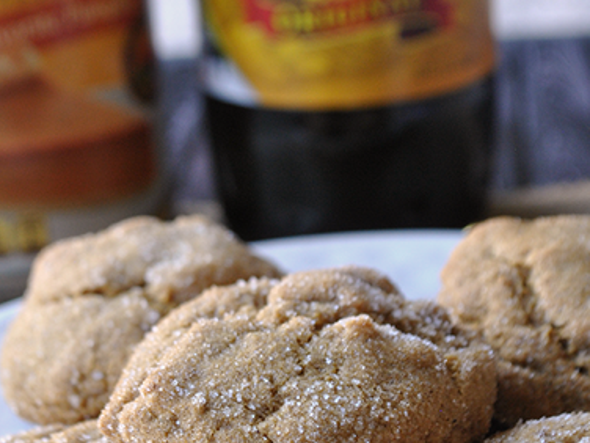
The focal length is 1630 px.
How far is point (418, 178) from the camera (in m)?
0.374
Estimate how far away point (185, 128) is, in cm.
47.2
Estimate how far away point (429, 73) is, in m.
0.357
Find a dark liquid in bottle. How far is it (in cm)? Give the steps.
Pixel: (353, 165)
Edge pixels: (215, 175), (488, 156)
Size in the image = sqrt((488 - 215)**2 + (175 - 156)**2) = 274 px
Physical size ~ 6.3 cm
Distance = focal length * physical size / size in the image = 1630 * 6.3 / 274 = 37.5 cm
